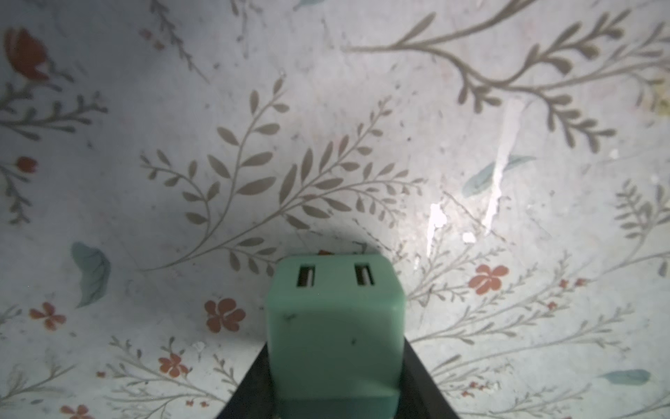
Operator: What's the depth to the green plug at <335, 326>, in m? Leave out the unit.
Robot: 0.07
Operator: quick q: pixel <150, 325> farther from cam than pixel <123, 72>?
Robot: Yes
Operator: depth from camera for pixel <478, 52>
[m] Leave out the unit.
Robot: 0.07
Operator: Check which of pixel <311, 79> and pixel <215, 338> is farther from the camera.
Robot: pixel <215, 338>
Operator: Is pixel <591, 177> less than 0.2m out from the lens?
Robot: Yes
